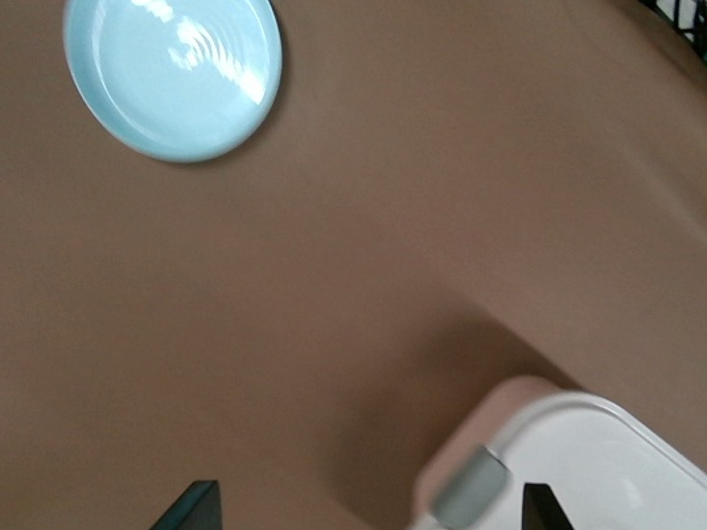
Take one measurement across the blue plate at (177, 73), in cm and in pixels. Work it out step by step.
Real span ≈ 18.0 cm
Opposite edges: (73, 78), (279, 78)
Span in the image = 279 − 73 = 206 px
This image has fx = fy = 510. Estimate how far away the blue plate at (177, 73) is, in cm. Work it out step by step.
Depth = focal length × real span / span in the image = 510 × 18.0 / 206 = 44.6 cm
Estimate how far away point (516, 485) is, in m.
0.380
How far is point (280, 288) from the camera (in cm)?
50.1
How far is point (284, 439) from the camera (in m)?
0.528
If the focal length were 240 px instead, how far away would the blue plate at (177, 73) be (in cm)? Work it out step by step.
Depth = focal length × real span / span in the image = 240 × 18.0 / 206 = 21.0 cm
